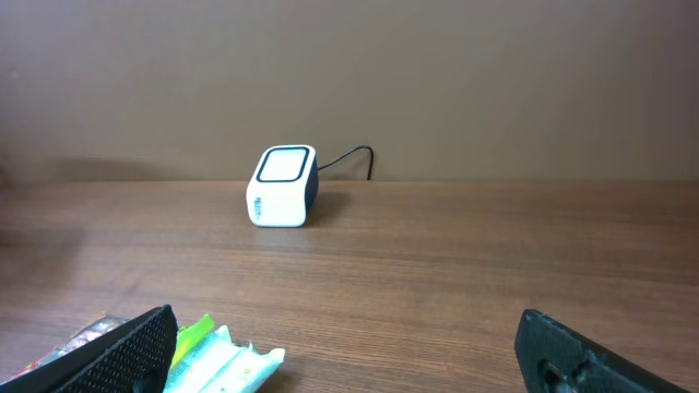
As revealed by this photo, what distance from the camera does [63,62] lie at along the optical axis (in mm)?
678

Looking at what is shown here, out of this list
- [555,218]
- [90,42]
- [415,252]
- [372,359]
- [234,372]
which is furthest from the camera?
[90,42]

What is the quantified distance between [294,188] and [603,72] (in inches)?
18.30

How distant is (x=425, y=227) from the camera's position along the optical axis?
483 millimetres

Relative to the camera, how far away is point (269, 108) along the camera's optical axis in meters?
0.63

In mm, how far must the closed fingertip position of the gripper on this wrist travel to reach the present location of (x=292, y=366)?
241

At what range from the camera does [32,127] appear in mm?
767

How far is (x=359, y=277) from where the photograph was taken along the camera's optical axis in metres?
0.40

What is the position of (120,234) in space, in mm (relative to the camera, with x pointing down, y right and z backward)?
(61, -354, -553)

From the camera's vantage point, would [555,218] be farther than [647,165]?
No

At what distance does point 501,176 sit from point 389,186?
0.620ft

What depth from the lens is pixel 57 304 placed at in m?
0.41

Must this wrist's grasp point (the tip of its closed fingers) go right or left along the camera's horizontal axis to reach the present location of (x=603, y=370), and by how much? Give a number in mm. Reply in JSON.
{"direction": "right", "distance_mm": 47}

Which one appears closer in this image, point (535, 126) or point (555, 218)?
point (555, 218)

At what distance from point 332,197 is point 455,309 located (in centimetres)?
30.4

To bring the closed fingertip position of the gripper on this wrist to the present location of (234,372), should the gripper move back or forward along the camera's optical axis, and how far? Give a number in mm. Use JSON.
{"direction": "forward", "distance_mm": 171}

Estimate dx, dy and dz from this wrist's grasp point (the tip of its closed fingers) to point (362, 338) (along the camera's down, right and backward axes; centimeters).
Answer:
(9.6, 1.5, -22.8)

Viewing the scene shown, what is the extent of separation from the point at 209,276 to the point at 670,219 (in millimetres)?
581

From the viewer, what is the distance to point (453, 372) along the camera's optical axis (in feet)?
0.93

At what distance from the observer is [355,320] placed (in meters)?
0.34

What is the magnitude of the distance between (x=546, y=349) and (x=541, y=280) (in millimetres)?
333

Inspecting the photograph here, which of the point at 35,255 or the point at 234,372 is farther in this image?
the point at 35,255

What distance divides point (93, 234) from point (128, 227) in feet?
0.17

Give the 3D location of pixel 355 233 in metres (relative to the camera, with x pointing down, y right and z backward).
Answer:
(0.052, 0.013, -0.488)

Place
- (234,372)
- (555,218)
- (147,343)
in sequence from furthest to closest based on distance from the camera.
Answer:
1. (555,218)
2. (234,372)
3. (147,343)

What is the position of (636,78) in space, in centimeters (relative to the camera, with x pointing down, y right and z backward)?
(-16.3, 40.4, -48.8)

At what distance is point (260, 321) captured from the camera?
1.163 feet
